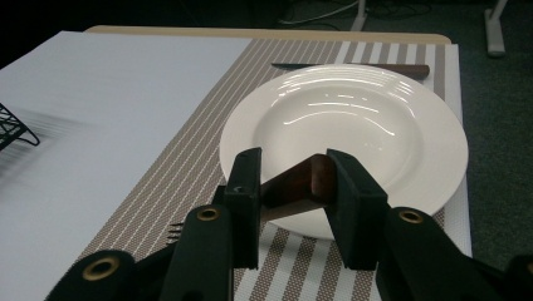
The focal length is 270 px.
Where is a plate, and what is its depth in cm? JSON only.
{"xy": [376, 126], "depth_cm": 28.0}
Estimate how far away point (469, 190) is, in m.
0.991
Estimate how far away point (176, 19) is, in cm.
160.7
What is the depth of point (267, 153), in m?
0.271
